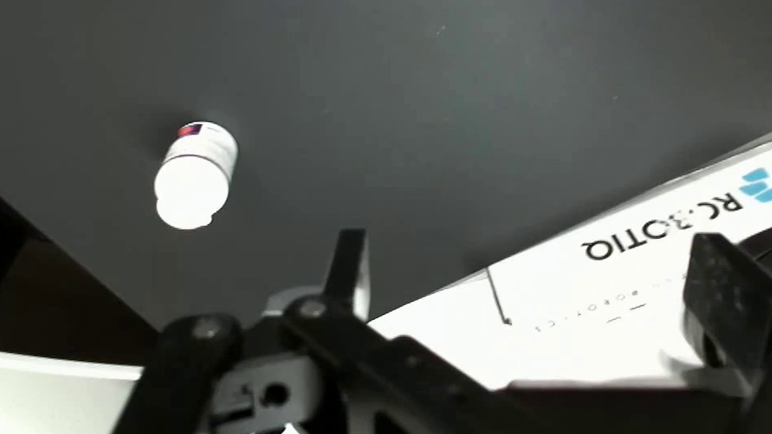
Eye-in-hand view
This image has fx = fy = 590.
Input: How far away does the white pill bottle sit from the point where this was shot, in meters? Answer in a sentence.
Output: From the lens, the white pill bottle is about 0.474 m away.
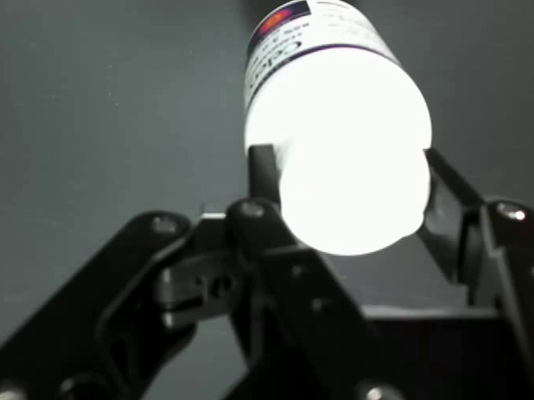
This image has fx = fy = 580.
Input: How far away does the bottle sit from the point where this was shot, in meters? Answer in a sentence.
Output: From the lens, the bottle is about 0.156 m away.
